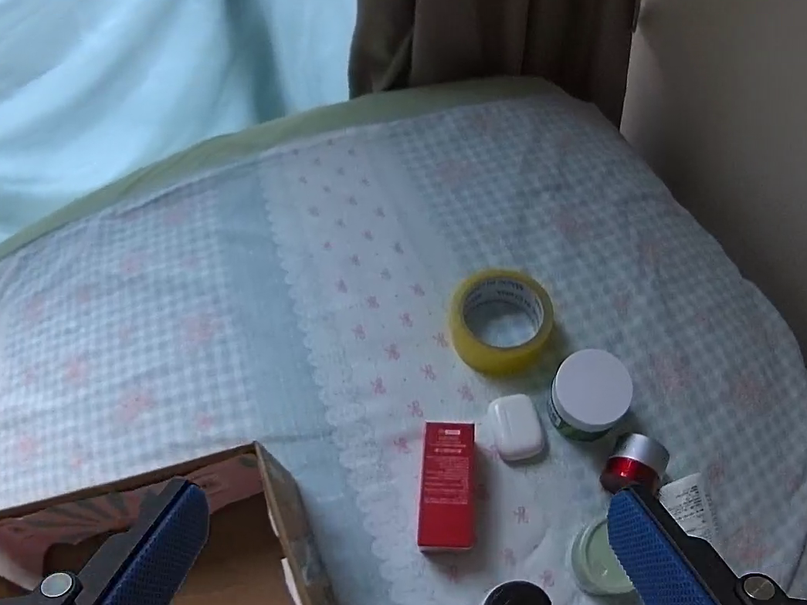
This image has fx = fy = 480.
Guess how far the red carton is from the lens. In cm, please. Return JSON. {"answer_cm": 35.8}
Is the red carton more than 9 cm in width? Return JSON. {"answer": false}
